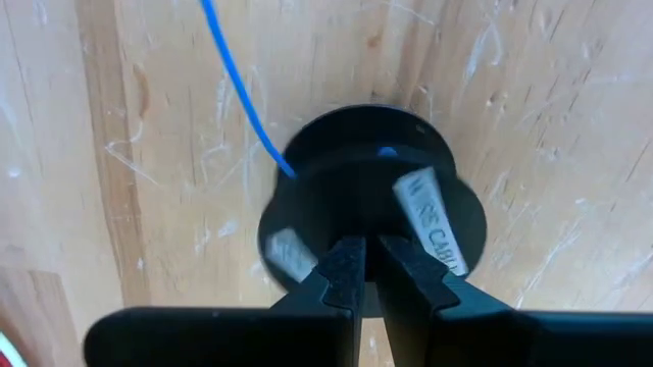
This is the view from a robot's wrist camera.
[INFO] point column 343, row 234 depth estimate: 10 cm.
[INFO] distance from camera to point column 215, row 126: 12 cm.
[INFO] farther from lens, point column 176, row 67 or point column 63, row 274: Point column 63, row 274.
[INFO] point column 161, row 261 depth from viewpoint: 15 cm.
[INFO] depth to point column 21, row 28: 11 cm.
